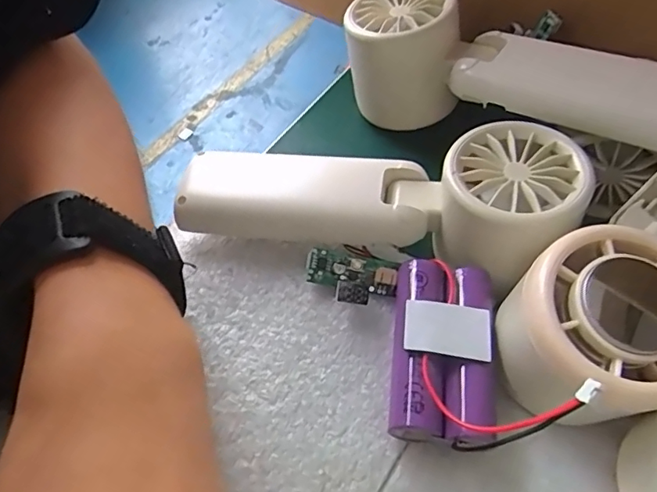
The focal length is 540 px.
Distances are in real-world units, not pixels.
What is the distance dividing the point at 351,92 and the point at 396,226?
0.111 metres

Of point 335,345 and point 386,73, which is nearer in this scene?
point 335,345

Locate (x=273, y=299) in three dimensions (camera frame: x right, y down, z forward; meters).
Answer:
(-0.023, 0.022, 0.221)

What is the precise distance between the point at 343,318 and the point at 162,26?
1588 mm

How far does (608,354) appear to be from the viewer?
0.157m

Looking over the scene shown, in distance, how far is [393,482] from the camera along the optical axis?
18.0 centimetres

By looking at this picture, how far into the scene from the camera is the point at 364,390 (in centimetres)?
20.0

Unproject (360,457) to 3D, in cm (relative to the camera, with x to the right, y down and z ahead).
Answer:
(1.1, 7.2, 18.4)

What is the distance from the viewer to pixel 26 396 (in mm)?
132

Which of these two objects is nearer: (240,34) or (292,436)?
(292,436)

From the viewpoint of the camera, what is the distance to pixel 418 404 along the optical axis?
0.179 meters

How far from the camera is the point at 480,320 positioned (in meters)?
0.193

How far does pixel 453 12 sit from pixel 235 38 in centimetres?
142.7

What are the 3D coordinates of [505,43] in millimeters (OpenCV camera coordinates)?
(81, -93, 248)

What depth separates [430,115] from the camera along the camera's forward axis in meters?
0.276

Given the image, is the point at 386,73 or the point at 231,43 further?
the point at 231,43

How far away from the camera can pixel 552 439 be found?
0.193 m

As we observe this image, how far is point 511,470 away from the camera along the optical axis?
7.31 inches

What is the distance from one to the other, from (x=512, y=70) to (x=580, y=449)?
158 millimetres

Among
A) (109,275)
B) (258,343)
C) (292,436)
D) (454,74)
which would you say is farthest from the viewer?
(454,74)

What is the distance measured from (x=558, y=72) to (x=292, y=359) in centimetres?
16.8

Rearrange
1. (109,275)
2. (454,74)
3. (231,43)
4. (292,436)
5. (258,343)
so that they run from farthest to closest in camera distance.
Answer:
(231,43), (454,74), (258,343), (292,436), (109,275)

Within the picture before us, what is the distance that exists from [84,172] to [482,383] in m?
0.170
